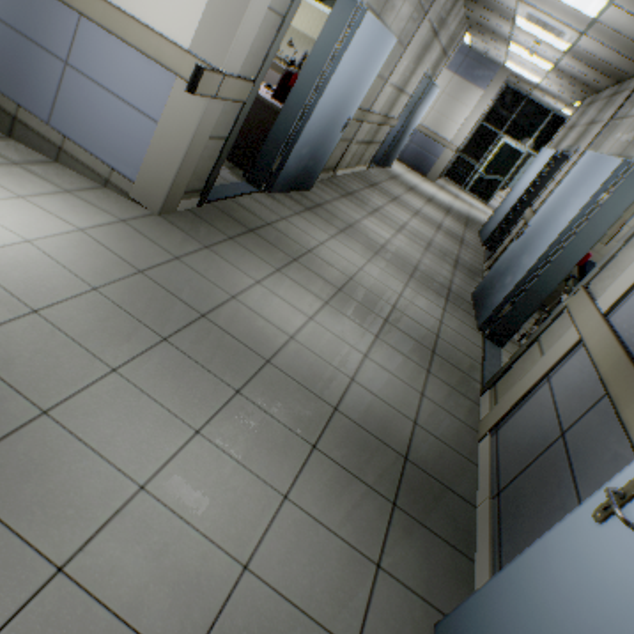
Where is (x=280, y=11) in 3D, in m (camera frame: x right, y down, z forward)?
(-0.31, -2.25, 4.47)

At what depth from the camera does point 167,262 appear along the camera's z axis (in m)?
3.86

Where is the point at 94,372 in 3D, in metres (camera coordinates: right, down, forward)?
(-1.03, 0.26, 2.48)

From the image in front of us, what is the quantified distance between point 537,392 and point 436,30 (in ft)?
28.5

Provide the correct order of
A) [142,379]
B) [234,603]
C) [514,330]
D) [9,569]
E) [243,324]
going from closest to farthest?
[9,569]
[234,603]
[142,379]
[243,324]
[514,330]

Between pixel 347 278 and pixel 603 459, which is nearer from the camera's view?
pixel 603 459

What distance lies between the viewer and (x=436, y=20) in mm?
10168

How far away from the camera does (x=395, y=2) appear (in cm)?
725

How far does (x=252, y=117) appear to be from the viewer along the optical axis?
22.1 ft

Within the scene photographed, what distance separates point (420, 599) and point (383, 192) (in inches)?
388

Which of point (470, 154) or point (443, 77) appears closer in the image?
point (443, 77)

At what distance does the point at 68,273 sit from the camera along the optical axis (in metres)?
3.05

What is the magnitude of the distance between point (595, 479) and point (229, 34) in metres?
3.47

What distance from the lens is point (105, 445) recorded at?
215cm

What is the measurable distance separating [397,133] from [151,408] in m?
12.6

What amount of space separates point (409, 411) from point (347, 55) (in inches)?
162

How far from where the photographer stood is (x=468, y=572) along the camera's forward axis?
9.27 feet

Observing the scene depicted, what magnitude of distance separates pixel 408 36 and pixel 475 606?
849cm

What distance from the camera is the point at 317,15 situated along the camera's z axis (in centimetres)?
1456

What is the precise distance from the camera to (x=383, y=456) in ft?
10.8

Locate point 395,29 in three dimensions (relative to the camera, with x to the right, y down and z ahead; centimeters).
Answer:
(93, -368, 802)

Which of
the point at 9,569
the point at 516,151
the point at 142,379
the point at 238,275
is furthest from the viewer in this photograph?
the point at 516,151

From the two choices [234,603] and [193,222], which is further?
[193,222]
